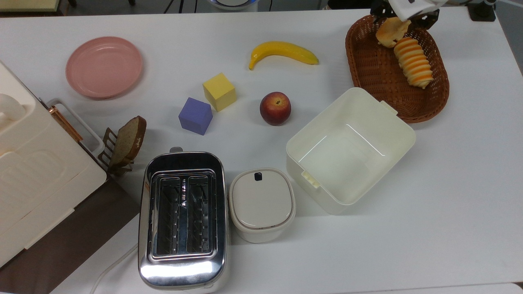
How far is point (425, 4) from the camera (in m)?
0.734
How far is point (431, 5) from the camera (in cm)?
73.7
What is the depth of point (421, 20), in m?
0.897
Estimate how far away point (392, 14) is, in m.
0.867
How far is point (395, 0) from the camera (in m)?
0.744
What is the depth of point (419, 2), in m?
0.735
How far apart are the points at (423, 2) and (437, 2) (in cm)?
2.8
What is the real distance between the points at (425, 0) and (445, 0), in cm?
3.8
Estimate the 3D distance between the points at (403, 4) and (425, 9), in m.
0.048
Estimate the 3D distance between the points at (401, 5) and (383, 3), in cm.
10.9
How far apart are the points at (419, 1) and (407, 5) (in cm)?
2.4
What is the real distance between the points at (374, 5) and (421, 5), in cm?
17.0
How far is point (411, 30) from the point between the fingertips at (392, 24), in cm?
5.0
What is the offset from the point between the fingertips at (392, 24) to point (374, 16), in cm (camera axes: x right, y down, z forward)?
-5.3, -1.1, -2.5
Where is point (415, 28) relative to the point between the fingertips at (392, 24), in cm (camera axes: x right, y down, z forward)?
4.7, 2.0, -3.2
